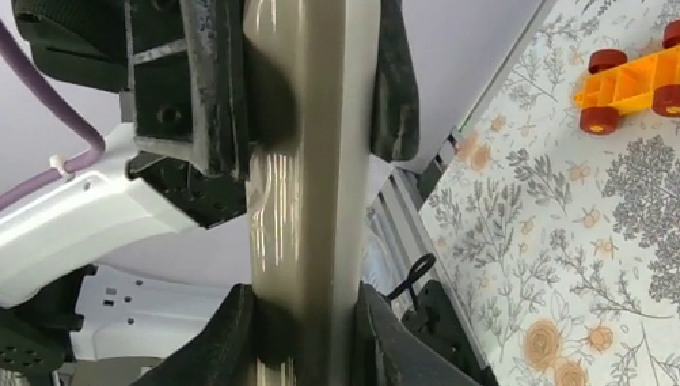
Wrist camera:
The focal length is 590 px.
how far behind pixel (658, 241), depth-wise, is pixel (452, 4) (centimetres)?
27.3 cm

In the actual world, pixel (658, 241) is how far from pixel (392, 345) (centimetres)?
36.9 cm

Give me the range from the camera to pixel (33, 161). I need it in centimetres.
69.6 cm

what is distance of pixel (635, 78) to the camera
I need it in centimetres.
44.0 cm

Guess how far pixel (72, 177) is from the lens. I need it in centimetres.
32.8 cm

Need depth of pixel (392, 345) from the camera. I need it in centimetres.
9.8 cm

